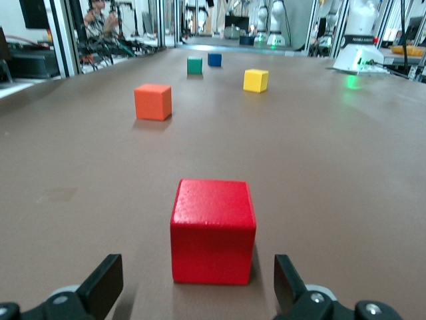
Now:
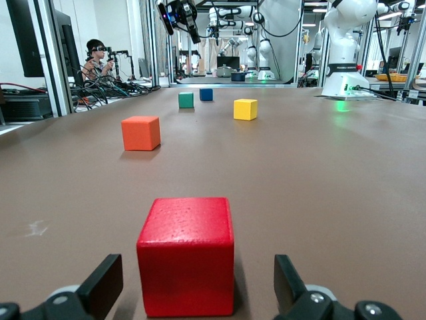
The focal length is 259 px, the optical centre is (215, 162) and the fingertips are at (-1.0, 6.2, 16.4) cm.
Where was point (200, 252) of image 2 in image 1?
[225, 233]
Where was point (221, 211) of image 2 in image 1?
[243, 195]
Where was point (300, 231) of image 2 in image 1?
[307, 213]
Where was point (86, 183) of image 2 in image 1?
[103, 152]
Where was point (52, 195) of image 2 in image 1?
[72, 162]
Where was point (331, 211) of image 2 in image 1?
[337, 194]
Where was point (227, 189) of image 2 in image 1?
[239, 166]
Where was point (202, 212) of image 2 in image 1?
[226, 195]
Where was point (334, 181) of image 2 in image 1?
[341, 164]
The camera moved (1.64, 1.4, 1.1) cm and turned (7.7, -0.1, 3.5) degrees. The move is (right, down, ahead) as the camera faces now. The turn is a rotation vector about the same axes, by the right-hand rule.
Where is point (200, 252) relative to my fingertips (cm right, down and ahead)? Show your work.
Match in image 1: (225, 233)
Lens distortion: small
Without the rotation = (225, 233) rotated by (-7.7, 0.1, -3.5) degrees = (232, 271)
Parallax in x = 232 - 200 = 32 px
Pixels from centre = 232 - 215 = 17 px
Depth = (focal length * move right - pixels from centre * move ahead) / parallax = (259 * 1.64 - 17 * 1.1) / 32 = (424.76 - 18.7) / 32 = 406.06 / 32 = 12.7 cm
Right of the camera = (x - centre x) * depth / focal length = (200 - 215) * 12.7 / 259 = -0.7 cm
Down from the camera = (y - centre y) * depth / focal length = (252 - 162) * 12.7 / 259 = 4.4 cm
Offset = (right, down, depth) - fingertips = (-0.7, 4.4, 12.7) - (-1.0, 6.2, 16.4) = (0.3, -1.8, -3.7) cm
Would the fingertips close on that exact spot? no
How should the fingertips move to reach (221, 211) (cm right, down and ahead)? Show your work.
Match in image 1: (243, 195)
Lens distortion: small
Without the rotation = (243, 195) rotated by (-7.7, 0.1, -3.5) degrees = (247, 229)
Parallax in x = 247 - 221 = 26 px
Pixels from centre = 247 - 215 = 32 px
Depth = (focal length * move right - pixels from centre * move ahead) / parallax = (259 * 1.64 - 32 * 1.1) / 26 = (424.76 - 35.2) / 26 = 389.56 / 26 = 15.0 cm
Right of the camera = (x - centre x) * depth / focal length = (221 - 215) * 15.0 / 259 = 0.3 cm
Down from the camera = (y - centre y) * depth / focal length = (211 - 162) * 15.0 / 259 = 2.8 cm
Offset = (right, down, depth) - fingertips = (0.3, 2.8, 15.0) - (-1.0, 6.2, 16.4) = (1.3, -3.4, -1.4) cm
Would the fingertips close on that exact spot? no
